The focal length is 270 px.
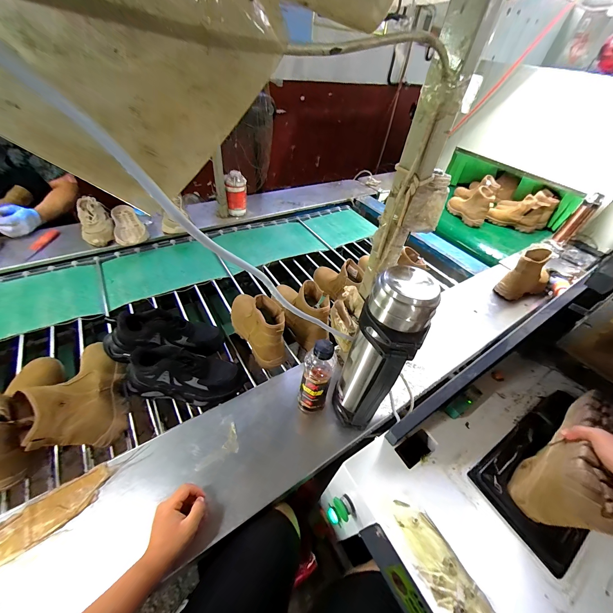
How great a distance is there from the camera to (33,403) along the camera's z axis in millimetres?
495

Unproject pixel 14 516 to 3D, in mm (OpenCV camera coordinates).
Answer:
(-503, 362, 458)

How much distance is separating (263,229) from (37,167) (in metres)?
0.782

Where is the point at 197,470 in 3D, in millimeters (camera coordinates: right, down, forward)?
(-219, 329, 533)

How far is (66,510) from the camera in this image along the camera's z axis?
1.537ft

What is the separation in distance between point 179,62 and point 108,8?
0.038 m

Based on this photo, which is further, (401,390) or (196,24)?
(401,390)

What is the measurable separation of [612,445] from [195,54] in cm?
61.4

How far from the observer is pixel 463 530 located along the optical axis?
409 millimetres

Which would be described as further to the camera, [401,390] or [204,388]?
[401,390]

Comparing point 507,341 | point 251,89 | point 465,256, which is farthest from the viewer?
point 465,256

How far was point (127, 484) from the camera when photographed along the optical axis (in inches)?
20.12

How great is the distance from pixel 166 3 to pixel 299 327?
67.9 cm

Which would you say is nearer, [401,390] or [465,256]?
[401,390]

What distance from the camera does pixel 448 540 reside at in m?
0.402

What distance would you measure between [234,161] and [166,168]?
4.163ft

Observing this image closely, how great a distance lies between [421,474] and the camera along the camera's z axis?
0.449m

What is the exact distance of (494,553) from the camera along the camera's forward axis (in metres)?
0.393

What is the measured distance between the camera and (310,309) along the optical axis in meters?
0.727

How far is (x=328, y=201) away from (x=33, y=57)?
145.2 centimetres

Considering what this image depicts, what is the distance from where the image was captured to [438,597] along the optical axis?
354mm

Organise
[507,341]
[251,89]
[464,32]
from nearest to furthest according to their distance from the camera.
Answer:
1. [251,89]
2. [464,32]
3. [507,341]

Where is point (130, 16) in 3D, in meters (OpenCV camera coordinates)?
(-0.098, -0.163, 0.149)
